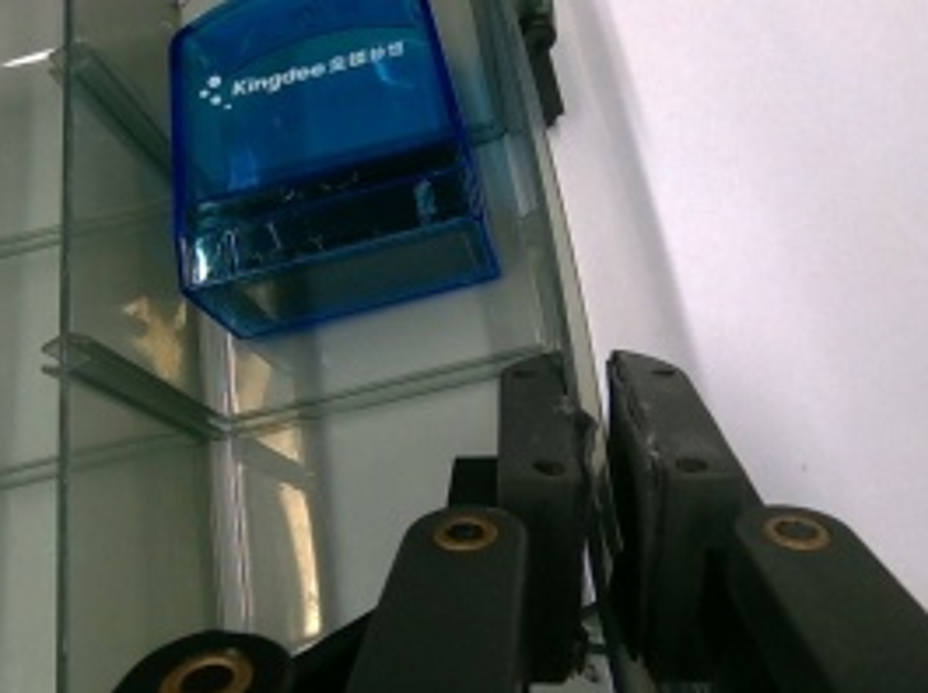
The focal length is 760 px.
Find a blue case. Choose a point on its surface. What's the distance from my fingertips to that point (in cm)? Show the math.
Where the fingertips would meet: at (603, 433), depth ≈ 11.2 cm
Blue case: at (330, 225), depth ≈ 12.2 cm
Ahead = object depth - fingertip depth = 12.2 - 11.2 = 1.0 cm
Right of the fingertips ≈ -4.3 cm
Down from the fingertips ≈ -3.3 cm
Straight-line distance = sqrt(ahead^2 + right^2 + down^2) = sqrt(1.0^2 + (-4.3)^2 + (-3.3)^2) = 5.5 cm
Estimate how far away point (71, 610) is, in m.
0.083
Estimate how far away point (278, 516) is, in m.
0.131
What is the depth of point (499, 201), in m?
0.139
